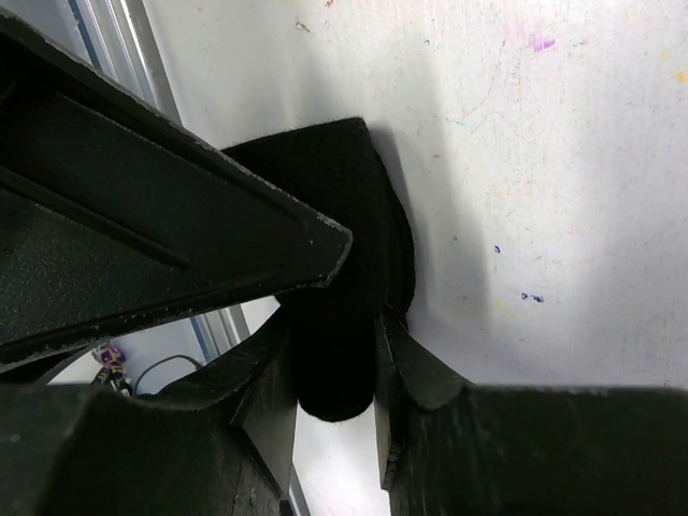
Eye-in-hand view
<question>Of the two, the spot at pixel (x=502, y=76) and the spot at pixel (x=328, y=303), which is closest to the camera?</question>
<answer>spot at pixel (x=502, y=76)</answer>
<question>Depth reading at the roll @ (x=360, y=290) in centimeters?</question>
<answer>13</answer>
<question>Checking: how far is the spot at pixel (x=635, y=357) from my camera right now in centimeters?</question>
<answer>10</answer>
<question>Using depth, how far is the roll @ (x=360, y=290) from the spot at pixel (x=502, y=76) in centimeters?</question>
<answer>7</answer>
